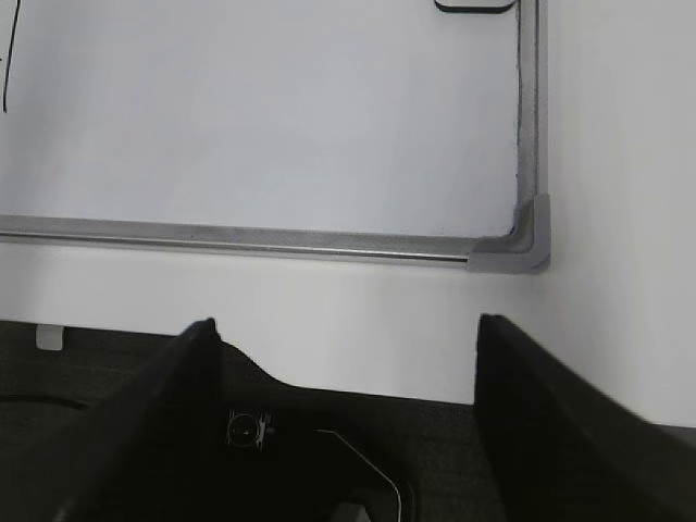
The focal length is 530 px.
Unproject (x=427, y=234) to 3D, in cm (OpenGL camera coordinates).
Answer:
(4.8, 0.4, -32.9)

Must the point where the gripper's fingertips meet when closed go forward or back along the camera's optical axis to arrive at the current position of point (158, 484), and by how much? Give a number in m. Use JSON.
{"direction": "back", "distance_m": 0.037}

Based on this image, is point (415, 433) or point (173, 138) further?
point (415, 433)

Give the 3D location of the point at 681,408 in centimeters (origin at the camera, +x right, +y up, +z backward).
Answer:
(18.1, -9.1, -29.4)

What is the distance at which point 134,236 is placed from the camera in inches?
13.95

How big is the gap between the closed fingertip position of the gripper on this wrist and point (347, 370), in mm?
211

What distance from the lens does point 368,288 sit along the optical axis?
33.5cm

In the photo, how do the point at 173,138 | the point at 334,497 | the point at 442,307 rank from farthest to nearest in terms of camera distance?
the point at 334,497 > the point at 173,138 > the point at 442,307

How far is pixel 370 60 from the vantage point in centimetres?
36.7

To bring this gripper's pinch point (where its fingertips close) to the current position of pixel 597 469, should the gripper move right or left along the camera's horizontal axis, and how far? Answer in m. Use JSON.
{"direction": "right", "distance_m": 0.032}

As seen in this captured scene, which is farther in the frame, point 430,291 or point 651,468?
point 430,291

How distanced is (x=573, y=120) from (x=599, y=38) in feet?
0.196

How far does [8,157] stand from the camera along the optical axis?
39.5 centimetres

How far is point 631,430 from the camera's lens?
0.250 ft

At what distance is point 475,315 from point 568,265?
6.2 centimetres

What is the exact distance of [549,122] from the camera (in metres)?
0.344

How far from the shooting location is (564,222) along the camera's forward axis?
326mm

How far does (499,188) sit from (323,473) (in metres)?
0.625

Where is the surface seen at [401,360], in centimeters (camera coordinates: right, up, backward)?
(3.1, -7.2, -32.2)

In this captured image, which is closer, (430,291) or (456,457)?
(430,291)

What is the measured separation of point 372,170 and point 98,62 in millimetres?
226

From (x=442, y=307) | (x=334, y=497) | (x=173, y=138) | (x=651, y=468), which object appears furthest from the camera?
(x=334, y=497)

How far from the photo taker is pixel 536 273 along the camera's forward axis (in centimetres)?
31.9

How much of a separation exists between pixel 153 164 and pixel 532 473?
34.3cm

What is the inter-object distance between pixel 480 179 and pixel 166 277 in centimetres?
21.3

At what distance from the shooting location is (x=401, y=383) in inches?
12.57

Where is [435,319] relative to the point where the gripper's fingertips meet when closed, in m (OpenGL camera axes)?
(0.053, -0.022, -0.204)
